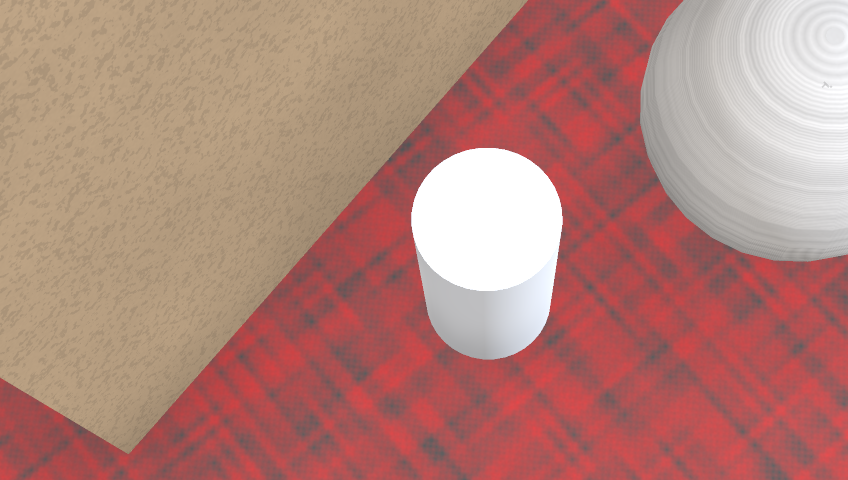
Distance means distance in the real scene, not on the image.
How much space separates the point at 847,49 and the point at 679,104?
3.7cm

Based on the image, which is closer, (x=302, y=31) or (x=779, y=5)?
(x=302, y=31)

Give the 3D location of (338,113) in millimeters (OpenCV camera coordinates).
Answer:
(-19, -28, 306)

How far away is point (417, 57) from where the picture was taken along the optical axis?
1.069 ft

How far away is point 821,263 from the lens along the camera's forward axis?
1.128 ft

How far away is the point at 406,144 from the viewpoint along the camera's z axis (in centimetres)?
35.9

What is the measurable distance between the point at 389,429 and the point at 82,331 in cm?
9.5

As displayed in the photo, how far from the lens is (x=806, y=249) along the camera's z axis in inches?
11.98

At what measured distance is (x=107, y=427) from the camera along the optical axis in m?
0.313

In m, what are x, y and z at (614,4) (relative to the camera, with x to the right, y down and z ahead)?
(0.051, -0.063, 0.368)

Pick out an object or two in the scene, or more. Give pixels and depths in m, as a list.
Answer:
- cylinder (487,250): 0.282 m

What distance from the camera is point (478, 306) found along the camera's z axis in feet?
0.958

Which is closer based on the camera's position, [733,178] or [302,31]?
[302,31]

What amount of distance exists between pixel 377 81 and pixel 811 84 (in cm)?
9.5

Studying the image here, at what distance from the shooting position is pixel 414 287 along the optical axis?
13.66 inches

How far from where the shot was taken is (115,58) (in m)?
0.212

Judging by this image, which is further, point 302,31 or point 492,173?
point 492,173

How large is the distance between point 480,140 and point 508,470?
0.086 metres
